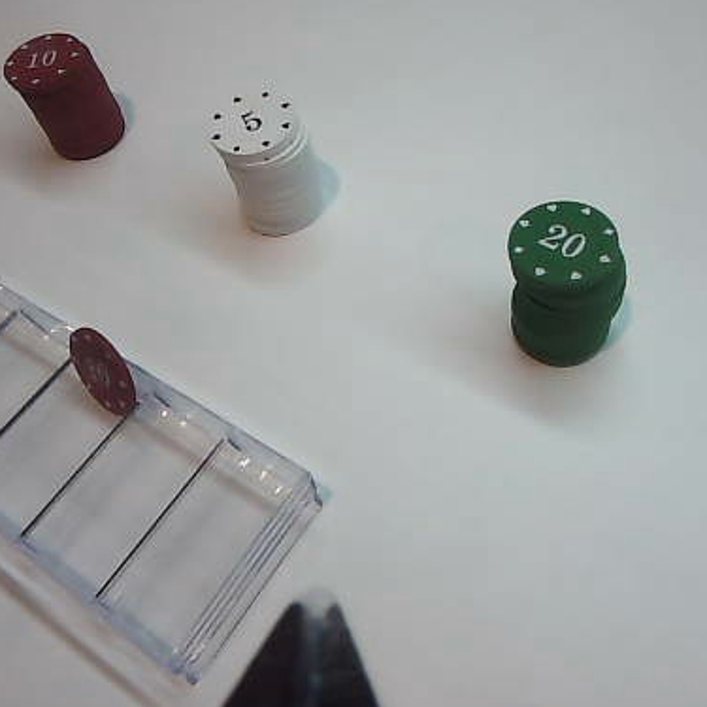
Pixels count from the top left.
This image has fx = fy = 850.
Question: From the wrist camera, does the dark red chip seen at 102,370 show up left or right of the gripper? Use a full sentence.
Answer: To reach the dark red chip seen at 102,370, the hand has to go left.

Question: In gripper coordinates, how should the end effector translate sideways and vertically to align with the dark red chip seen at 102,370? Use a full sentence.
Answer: The sideways and vertical offset from the gripper's axis to the dark red chip seen at 102,370 is 0.109 metres to the left and 0.126 metres down.

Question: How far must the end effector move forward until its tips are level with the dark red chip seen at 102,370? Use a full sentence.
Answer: Moving straight along its axis, the tool tip reaches the level of the dark red chip seen at 102,370 after 0.202 metres.

